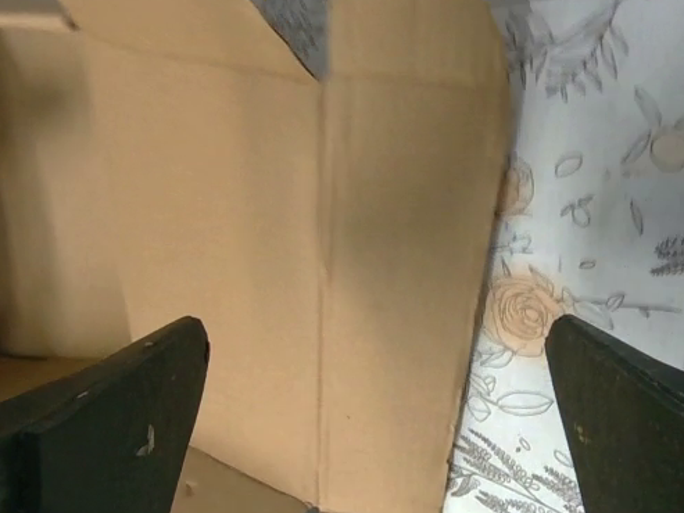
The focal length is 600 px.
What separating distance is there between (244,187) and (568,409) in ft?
0.422

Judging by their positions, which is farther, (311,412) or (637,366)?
(311,412)

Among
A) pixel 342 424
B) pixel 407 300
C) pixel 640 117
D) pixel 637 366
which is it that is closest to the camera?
pixel 637 366

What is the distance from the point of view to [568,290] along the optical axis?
166 mm

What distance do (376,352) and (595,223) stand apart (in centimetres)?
8.8

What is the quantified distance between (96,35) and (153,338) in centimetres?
11.7

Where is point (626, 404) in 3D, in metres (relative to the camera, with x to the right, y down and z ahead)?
(0.048, 0.025, 0.098)

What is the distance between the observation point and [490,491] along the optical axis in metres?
0.211

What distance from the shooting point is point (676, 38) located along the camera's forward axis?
0.128 meters

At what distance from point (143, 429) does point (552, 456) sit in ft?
0.435

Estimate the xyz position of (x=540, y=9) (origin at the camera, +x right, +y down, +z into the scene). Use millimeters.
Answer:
(50, -62, 147)

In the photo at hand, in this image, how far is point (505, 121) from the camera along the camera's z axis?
0.162m

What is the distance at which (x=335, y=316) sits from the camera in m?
0.210

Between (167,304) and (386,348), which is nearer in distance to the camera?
(386,348)

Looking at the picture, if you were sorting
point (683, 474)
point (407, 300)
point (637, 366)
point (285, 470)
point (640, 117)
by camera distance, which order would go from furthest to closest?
point (285, 470)
point (407, 300)
point (640, 117)
point (637, 366)
point (683, 474)

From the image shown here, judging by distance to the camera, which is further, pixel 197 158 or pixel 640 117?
pixel 197 158

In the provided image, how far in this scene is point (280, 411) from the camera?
0.239m

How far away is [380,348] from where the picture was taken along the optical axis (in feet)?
0.682

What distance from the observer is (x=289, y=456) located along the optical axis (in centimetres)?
24.6

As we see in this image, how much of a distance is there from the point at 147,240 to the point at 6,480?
0.549 ft

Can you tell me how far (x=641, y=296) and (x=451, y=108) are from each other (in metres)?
0.072

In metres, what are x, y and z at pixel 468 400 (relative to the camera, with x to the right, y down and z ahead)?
(0.044, 0.050, 0.205)

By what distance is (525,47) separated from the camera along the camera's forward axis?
0.501ft
